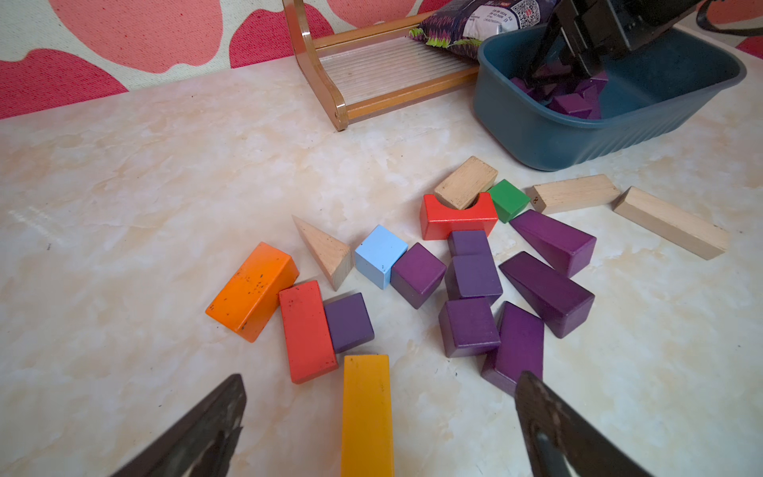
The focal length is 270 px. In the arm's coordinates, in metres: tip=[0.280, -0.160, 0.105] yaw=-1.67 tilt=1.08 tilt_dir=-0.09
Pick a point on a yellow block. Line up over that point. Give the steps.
Yellow block: pixel (368, 412)
Going straight down, the gripper lands at: (378, 403)
Error right in the picture: about -0.007 m
Error up in the picture: about -0.005 m
Picture right, in the arm's axes = (cos(yaw), sin(yaw)) = (cos(-1.67), sin(-1.67)) = (-0.099, -0.995)
Picture up, in the arm's axes = (-sin(yaw), cos(yaw)) = (0.995, -0.099)
Move = error right * picture right + error up * picture up = -0.007 * (-0.099, -0.995) + (-0.005) * (0.995, -0.099) = (-0.004, 0.007) m
Target = tip + move = (0.280, -0.160) + (-0.004, 0.007) = (0.276, -0.153) m
Distance to move = sqrt((-0.004)^2 + 0.007^2) = 0.008 m
Lined up already (within 0.02 m)? 0.008 < 0.02, so yes
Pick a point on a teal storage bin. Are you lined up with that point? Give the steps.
Teal storage bin: pixel (578, 140)
Going straight down, the gripper lands at: (378, 403)
Error right in the picture: about 0.181 m
Error up in the picture: about 0.188 m
Picture right, in the arm's axes = (cos(yaw), sin(yaw)) = (cos(-1.67), sin(-1.67)) = (-0.099, -0.995)
Picture up, in the arm's axes = (-sin(yaw), cos(yaw)) = (0.995, -0.099)
Move = error right * picture right + error up * picture up = 0.181 * (-0.099, -0.995) + 0.188 * (0.995, -0.099) = (0.169, -0.199) m
Target = tip + move = (0.280, -0.160) + (0.169, -0.199) = (0.449, -0.359) m
Distance to move = sqrt(0.169^2 + (-0.199)^2) = 0.261 m
Lined up (within 0.02 m)? 0.261 >= 0.02, so no
